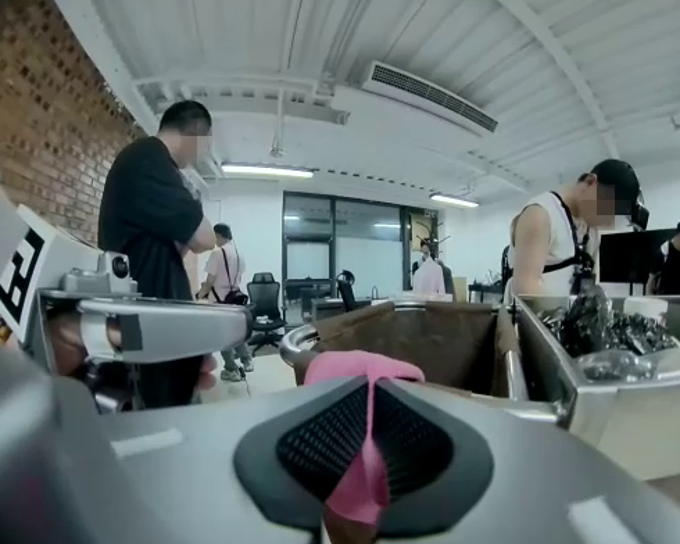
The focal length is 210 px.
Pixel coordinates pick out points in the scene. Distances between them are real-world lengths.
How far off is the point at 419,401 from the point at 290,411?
5.4cm

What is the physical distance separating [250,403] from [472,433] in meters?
0.085

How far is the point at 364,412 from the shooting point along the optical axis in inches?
4.03

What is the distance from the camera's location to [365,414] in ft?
0.339

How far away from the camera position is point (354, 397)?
98 mm

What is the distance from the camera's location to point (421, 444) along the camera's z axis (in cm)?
7.0

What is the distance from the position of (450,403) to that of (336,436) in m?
0.053

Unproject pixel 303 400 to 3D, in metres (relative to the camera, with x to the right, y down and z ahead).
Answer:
(-0.017, 0.055, 0.086)

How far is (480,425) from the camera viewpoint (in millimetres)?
57

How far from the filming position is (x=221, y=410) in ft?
0.240

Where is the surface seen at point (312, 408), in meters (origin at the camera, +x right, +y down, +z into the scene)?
(-0.012, 0.055, 0.080)

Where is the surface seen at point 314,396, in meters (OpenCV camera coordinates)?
(-0.013, 0.056, 0.090)

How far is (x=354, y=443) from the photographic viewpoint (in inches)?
3.75

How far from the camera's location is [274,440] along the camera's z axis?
2.37 inches

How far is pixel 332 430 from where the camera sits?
83 mm
